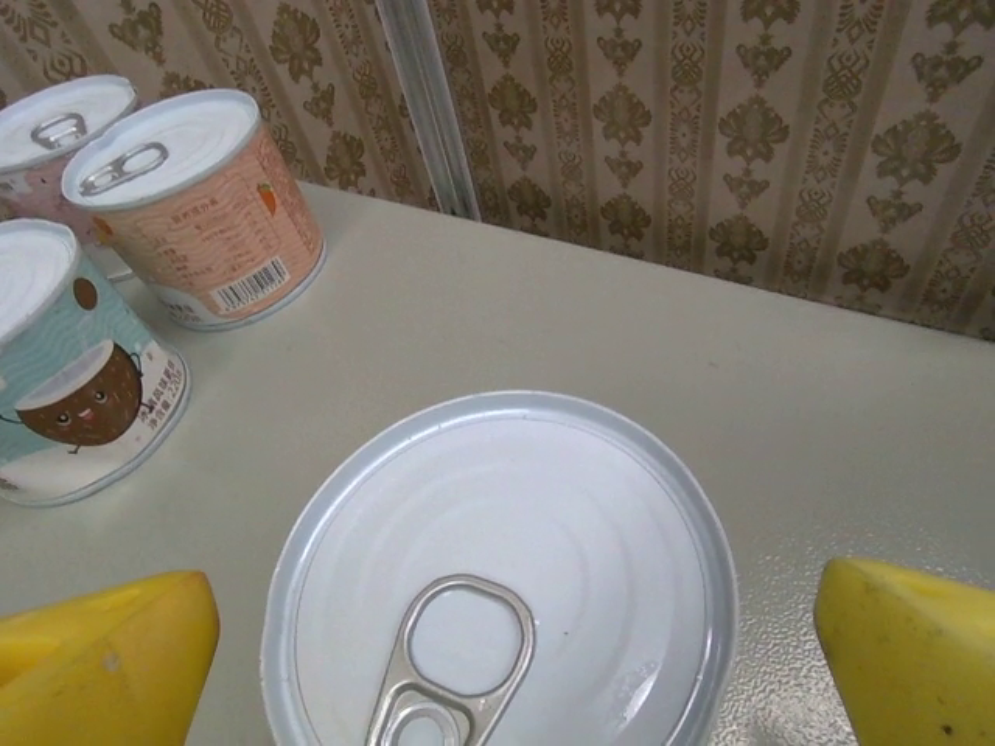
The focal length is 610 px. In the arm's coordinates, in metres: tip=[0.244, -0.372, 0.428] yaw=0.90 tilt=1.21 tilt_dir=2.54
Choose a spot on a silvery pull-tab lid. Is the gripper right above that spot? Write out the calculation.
Silvery pull-tab lid: pixel (464, 718)
Spot straight below the gripper: (560, 703)
Gap right in the image ~ -0.022 m
Gap up in the image ~ -0.002 m
Image right, in the arm's axes = (cos(yaw), sin(yaw)) = (cos(0.90), sin(0.90)) = (0.622, 0.783)
Image up, in the arm's axes = (-sin(yaw), cos(yaw)) = (-0.783, 0.622)
Move = gap right * image right + gap up * image up = -0.022 * (0.622, 0.783) + (-0.002) * (-0.783, 0.622) = (-0.012, -0.018) m
Goal = tip + move = (0.244, -0.372) + (-0.012, -0.018) = (0.232, -0.390) m
Distance to move = sqrt((-0.012)**2 + (-0.018)**2) = 0.022 m
Lined up (within 0.02 m)? 0.022 >= 0.02, so no
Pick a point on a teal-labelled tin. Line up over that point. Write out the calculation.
Teal-labelled tin: pixel (95, 392)
Spot straight below the gripper: (560, 703)
Gap right in the image ~ -0.135 m
Gap up in the image ~ 0.085 m
Image right, in the arm's axes = (cos(yaw), sin(yaw)) = (cos(0.90), sin(0.90)) = (0.622, 0.783)
Image up, in the arm's axes = (-sin(yaw), cos(yaw)) = (-0.783, 0.622)
Move = gap right * image right + gap up * image up = -0.135 * (0.622, 0.783) + 0.085 * (-0.783, 0.622) = (-0.151, -0.053) m
Goal = tip + move = (0.244, -0.372) + (-0.151, -0.053) = (0.093, -0.425) m
Distance to move = sqrt((-0.151)**2 + (-0.053)**2) = 0.160 m
Already lined up (within 0.02 m)? 0.160 >= 0.02, so no
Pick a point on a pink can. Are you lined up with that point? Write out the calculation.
Pink can: pixel (42, 128)
Spot straight below the gripper: (560, 703)
Gap right in the image ~ -0.198 m
Gap up in the image ~ 0.213 m
Image right, in the arm's axes = (cos(yaw), sin(yaw)) = (cos(0.90), sin(0.90)) = (0.622, 0.783)
Image up, in the arm's axes = (-sin(yaw), cos(yaw)) = (-0.783, 0.622)
Move = gap right * image right + gap up * image up = -0.198 * (0.622, 0.783) + 0.213 * (-0.783, 0.622) = (-0.290, -0.023) m
Goal = tip + move = (0.244, -0.372) + (-0.290, -0.023) = (-0.046, -0.395) m
Distance to move = sqrt((-0.290)**2 + (-0.023)**2) = 0.291 m
Lined up (within 0.02 m)? 0.291 >= 0.02, so no
